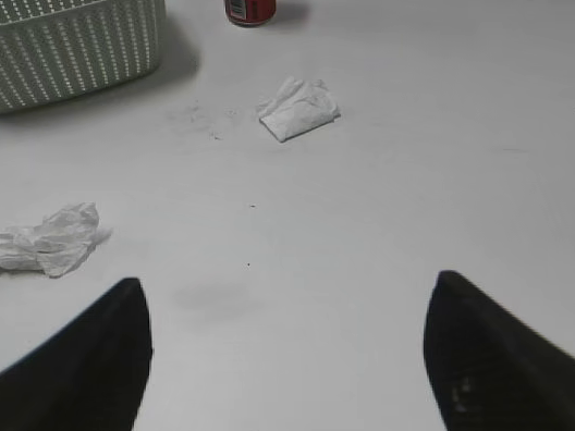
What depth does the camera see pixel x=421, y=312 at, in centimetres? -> 35 cm
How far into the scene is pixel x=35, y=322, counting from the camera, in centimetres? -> 35 cm
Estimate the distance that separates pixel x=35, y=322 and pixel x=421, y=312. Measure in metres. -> 0.25 m
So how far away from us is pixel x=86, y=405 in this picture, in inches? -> 3 in
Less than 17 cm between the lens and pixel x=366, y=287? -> No
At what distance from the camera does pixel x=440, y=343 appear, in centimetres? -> 11 cm
